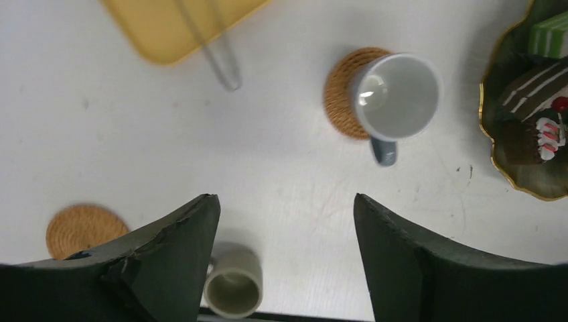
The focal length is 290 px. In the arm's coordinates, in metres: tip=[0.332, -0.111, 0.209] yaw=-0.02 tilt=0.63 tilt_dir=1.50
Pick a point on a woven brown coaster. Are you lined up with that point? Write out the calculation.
Woven brown coaster: pixel (86, 226)
Spot straight below the gripper: (281, 139)
Gap right in the image ≈ -0.239 m
Gap up in the image ≈ -0.107 m
Image right, in the arm's axes = (cos(yaw), sin(yaw)) = (cos(-0.02), sin(-0.02)) = (1.000, -0.020)
Image up, in the arm's axes = (-sin(yaw), cos(yaw)) = (0.020, 1.000)
Move = gap right * image right + gap up * image up = -0.239 * (1.000, -0.020) + (-0.107) * (0.020, 1.000) = (-0.241, -0.102) m
New position = tip + move = (0.332, -0.111) + (-0.241, -0.102) = (0.091, -0.213) m
Length of the move = sqrt((-0.241)^2 + (-0.102)^2) = 0.262 m
Lined up (within 0.02 m)? 0.262 >= 0.02, so no
